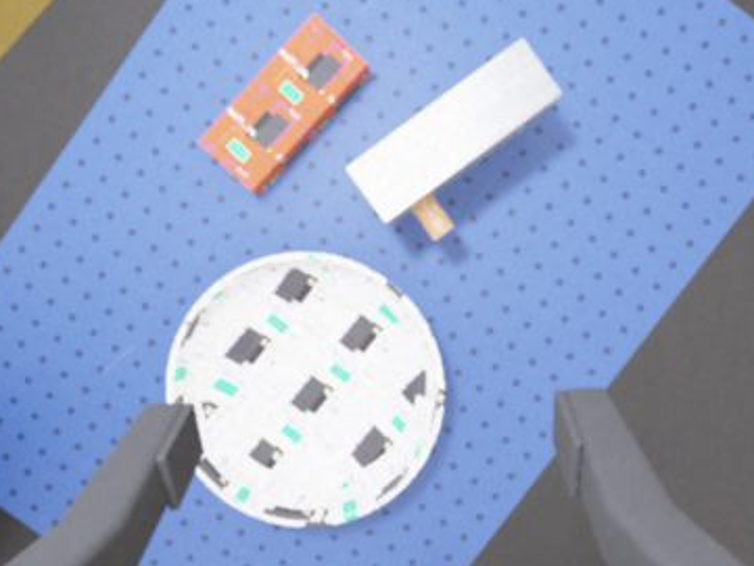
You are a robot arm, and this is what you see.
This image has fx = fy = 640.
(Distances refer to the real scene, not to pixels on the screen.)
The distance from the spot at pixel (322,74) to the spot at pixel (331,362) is 19.9 centimeters.
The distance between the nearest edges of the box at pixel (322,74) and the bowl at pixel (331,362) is 4.8 centimeters.
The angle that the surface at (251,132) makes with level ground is 0 degrees.
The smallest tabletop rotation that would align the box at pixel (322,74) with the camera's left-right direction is 47 degrees.
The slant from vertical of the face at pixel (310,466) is 55 degrees.
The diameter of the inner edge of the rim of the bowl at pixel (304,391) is 17.1 centimeters.
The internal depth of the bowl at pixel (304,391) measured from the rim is 4.9 centimeters.
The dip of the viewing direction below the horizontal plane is 84 degrees.
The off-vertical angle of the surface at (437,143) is 90 degrees.
